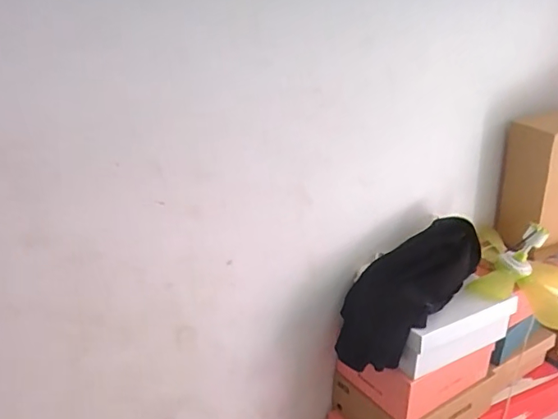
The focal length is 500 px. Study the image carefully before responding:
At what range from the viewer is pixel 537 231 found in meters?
1.223

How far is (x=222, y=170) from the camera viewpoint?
0.791 metres

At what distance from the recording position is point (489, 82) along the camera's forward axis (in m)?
1.311

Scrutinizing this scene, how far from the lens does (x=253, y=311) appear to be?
107.0 cm

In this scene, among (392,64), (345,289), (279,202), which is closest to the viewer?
(279,202)

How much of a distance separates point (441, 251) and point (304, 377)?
0.453m

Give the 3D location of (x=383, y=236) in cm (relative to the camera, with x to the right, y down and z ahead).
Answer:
(25.8, 6.6, 124.4)

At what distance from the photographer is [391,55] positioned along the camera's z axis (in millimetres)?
1065

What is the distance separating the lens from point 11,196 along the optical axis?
2.134 feet

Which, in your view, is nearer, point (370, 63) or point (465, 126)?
point (370, 63)

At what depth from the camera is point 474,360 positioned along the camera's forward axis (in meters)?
1.194

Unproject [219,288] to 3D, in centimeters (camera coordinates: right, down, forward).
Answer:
(-11.3, 15.0, 95.5)

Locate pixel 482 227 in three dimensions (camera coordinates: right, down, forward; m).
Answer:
(0.606, 0.055, 1.508)

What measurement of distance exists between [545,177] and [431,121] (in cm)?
34.2

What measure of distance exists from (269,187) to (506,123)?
0.884 metres

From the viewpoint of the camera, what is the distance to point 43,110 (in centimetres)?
73.2

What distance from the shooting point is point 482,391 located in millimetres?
1272

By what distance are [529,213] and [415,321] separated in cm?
59.5

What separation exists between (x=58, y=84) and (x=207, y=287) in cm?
44.7

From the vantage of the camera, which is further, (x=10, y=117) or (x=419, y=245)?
(x=419, y=245)

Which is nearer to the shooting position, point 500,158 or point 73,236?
point 73,236

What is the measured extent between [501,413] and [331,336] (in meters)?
0.531

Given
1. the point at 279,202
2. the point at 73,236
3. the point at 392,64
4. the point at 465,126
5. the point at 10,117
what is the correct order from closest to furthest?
the point at 73,236 < the point at 10,117 < the point at 279,202 < the point at 392,64 < the point at 465,126
